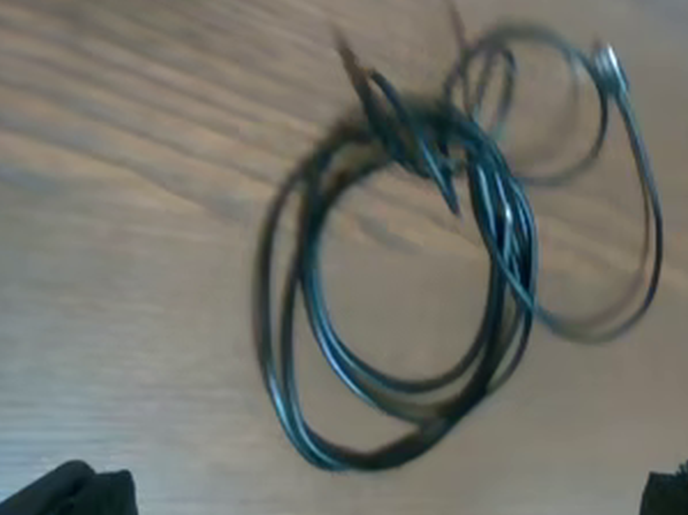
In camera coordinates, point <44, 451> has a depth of 0.301 meters.
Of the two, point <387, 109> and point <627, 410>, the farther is point <627, 410>.
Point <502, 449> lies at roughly 0.433 meters from the camera.
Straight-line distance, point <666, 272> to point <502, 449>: 0.190 meters.
